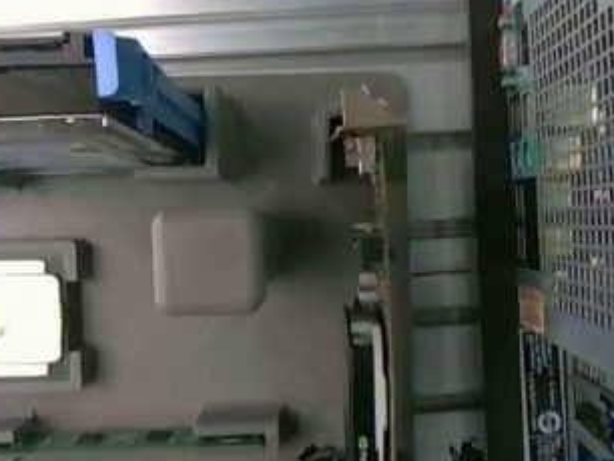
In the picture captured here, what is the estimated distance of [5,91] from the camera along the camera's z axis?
8.09 inches

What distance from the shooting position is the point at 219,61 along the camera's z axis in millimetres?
361

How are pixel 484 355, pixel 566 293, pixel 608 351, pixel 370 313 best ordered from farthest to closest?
pixel 484 355 → pixel 370 313 → pixel 566 293 → pixel 608 351

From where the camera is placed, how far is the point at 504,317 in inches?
13.38

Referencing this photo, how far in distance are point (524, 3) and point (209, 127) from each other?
5.20 inches

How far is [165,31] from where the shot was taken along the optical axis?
0.361m

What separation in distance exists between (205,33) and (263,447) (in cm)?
18.4

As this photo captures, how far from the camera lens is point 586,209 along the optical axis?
0.803 feet

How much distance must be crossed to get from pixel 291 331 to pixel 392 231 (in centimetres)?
8.8

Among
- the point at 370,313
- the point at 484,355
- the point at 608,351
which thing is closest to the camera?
the point at 608,351

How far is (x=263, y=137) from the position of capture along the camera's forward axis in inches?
13.93

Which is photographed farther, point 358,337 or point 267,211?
point 267,211

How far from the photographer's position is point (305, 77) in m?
0.353

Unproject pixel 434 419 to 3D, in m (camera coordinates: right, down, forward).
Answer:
(0.059, 0.087, 0.358)

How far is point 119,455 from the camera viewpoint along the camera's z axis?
1.085ft

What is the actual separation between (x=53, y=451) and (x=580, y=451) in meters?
0.221

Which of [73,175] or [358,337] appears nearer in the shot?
[358,337]

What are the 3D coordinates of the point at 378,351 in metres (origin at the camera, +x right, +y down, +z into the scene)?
(0.026, 0.043, 0.280)

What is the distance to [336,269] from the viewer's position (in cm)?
35.4

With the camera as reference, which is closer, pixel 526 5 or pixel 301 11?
pixel 526 5

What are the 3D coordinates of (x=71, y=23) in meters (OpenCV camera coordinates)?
(-0.105, -0.093, 0.363)

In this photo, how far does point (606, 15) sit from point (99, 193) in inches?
8.95

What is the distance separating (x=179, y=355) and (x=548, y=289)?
16.5 cm
